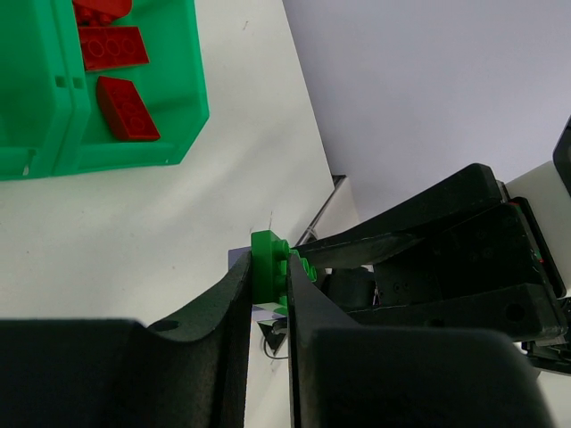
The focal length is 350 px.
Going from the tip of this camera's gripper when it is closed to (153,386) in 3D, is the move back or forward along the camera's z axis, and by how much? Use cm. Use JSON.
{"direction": "back", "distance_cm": 10.7}

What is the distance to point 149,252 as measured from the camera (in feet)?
1.160

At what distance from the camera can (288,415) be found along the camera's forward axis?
59.3 cm

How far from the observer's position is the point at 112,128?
0.295 meters

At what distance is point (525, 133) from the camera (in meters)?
0.539

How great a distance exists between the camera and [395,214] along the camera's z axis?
18.1 centimetres

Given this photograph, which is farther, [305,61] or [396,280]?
[305,61]

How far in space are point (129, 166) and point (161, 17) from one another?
0.136 m

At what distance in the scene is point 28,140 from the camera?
0.231 metres

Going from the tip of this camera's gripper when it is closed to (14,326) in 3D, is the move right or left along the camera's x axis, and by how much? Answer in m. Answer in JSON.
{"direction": "left", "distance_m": 0.021}

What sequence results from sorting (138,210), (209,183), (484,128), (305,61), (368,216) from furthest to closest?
(368,216) → (305,61) → (484,128) → (209,183) → (138,210)

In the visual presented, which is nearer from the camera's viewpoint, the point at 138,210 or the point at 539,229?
the point at 539,229

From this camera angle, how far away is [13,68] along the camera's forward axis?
0.736 feet

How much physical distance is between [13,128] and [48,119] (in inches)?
1.88

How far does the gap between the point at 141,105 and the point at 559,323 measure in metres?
0.327

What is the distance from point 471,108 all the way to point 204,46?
0.419m

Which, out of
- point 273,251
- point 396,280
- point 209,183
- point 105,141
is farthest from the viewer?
point 209,183

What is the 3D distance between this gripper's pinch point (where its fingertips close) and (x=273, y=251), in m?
0.004

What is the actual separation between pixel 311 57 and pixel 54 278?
525 millimetres

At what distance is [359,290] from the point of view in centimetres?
47.7

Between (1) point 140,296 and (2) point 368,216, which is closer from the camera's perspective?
(1) point 140,296

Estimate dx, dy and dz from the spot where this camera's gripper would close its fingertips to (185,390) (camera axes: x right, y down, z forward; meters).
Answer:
(-0.010, 0.010, -0.094)

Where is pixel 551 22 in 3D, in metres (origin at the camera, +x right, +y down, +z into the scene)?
(0.349, -0.253, 0.452)

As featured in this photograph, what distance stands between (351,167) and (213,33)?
39.0 cm

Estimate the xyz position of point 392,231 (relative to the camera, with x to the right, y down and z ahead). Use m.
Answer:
(0.056, 0.008, 0.180)

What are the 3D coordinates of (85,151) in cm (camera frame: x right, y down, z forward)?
(-14.6, -4.8, 25.4)

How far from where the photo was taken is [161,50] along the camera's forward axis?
31.4 centimetres
